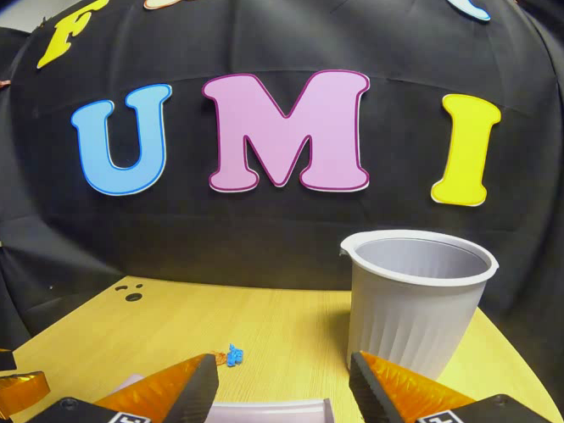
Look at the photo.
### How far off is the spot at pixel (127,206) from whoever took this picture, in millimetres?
about 657 mm

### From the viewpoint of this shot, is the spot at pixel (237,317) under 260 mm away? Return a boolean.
false

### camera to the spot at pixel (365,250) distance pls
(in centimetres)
about 41.8 cm

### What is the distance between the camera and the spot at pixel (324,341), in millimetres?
about 482 mm

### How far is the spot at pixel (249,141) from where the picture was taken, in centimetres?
about 60.5 cm

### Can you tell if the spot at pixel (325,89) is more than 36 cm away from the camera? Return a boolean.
true

